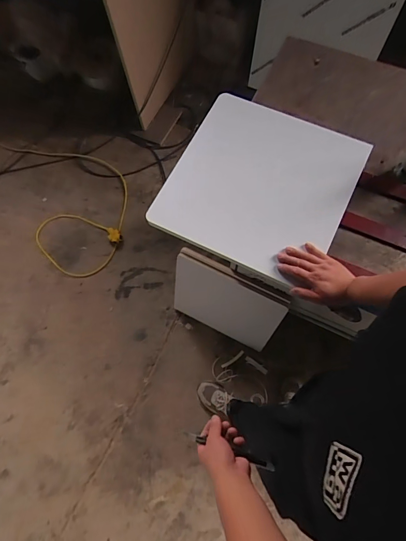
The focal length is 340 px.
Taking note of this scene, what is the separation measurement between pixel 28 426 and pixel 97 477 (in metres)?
0.360

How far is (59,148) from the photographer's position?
6.334 feet

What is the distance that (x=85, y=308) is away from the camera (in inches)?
63.80

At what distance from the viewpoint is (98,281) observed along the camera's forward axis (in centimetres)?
168.3

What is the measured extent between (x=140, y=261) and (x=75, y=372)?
585 millimetres

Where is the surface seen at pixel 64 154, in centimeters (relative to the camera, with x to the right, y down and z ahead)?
(-77.6, -65.4, 194.0)

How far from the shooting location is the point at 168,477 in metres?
1.389

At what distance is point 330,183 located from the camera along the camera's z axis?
898 millimetres

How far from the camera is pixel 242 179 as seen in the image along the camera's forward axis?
2.974 feet

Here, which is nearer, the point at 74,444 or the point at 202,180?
the point at 202,180

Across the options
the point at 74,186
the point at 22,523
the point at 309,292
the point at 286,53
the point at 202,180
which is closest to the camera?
the point at 309,292

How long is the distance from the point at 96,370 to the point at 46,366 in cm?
22.2

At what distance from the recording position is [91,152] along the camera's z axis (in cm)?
194.7

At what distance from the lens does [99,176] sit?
6.255 feet

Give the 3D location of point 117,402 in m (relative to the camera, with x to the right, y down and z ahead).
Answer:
(-0.372, 0.575, 1.505)

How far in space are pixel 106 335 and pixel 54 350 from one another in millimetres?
237

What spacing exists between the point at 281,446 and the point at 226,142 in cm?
74.1

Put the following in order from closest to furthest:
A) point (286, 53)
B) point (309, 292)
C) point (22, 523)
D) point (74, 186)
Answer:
point (309, 292) < point (286, 53) < point (22, 523) < point (74, 186)

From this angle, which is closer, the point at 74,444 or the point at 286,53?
the point at 286,53

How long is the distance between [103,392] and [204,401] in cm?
45.0

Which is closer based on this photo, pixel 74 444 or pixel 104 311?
pixel 74 444

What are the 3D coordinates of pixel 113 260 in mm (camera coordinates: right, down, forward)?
(-447, -50, 1715)

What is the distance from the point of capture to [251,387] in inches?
56.78
